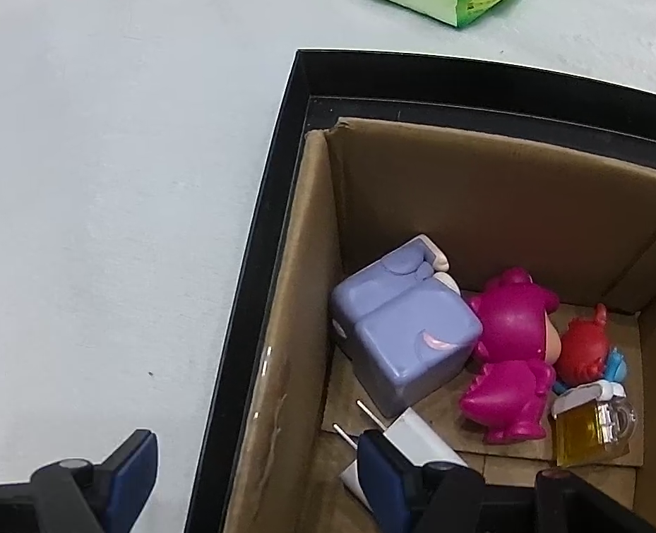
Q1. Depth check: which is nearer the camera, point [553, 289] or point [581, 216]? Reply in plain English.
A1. The closer one is point [581, 216].

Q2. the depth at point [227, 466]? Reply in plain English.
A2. It's 7.9 inches away.

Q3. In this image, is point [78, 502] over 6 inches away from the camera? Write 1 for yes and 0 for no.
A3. 0

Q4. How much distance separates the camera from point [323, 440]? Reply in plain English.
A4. Looks like 7.8 inches.

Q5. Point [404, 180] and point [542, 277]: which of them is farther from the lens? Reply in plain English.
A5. My answer is point [542, 277].

